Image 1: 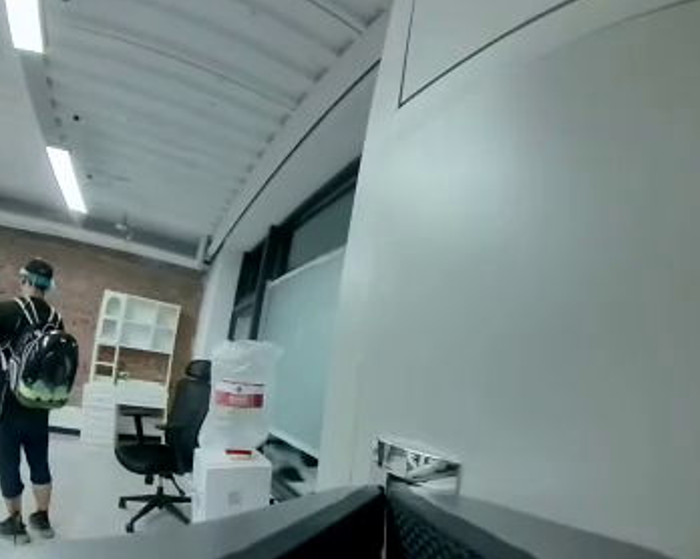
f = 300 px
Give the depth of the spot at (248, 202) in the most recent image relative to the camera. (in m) About 2.69 m.
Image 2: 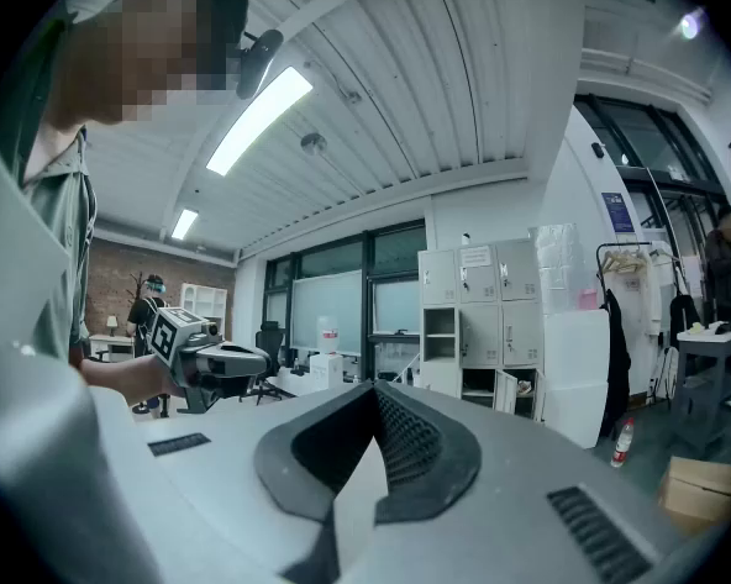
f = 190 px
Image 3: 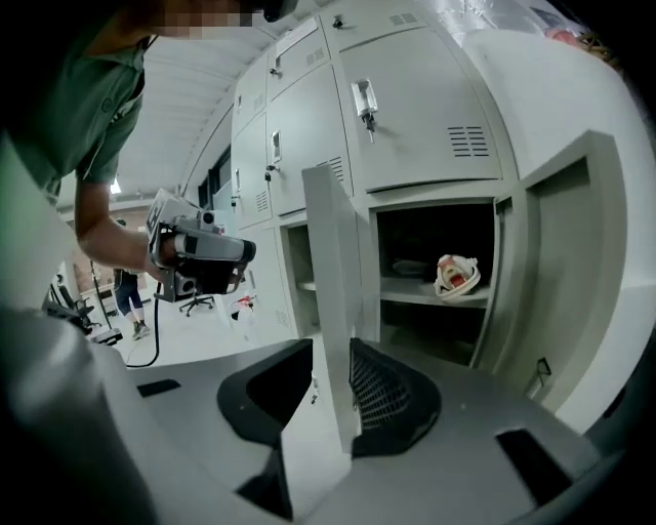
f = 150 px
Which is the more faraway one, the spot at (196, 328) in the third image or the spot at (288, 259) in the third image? The spot at (196, 328) in the third image.
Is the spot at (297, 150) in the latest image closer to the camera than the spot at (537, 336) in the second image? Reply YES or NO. YES.
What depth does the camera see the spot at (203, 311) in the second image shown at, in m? About 3.27 m.
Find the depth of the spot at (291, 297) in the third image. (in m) About 0.52 m.
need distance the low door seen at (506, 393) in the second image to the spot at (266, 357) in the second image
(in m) About 1.32 m.
